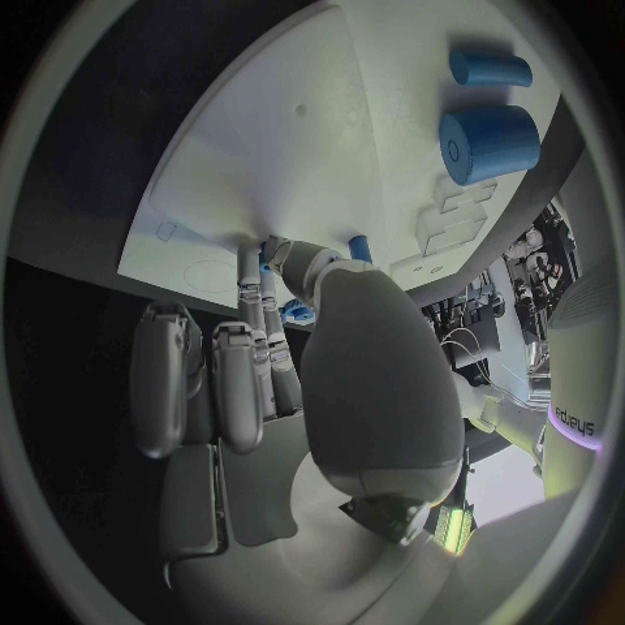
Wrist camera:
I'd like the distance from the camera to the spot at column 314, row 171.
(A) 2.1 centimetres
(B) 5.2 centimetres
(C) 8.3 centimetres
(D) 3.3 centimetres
(C)
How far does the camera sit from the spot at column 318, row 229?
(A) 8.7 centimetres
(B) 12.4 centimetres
(B)
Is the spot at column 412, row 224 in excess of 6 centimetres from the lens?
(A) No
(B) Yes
(B)
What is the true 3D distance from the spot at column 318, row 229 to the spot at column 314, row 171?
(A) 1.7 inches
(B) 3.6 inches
(A)
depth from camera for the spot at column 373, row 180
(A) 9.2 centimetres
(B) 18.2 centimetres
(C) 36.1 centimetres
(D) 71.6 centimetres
(A)
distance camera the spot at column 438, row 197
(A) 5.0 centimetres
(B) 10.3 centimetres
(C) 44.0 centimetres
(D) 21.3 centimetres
(B)
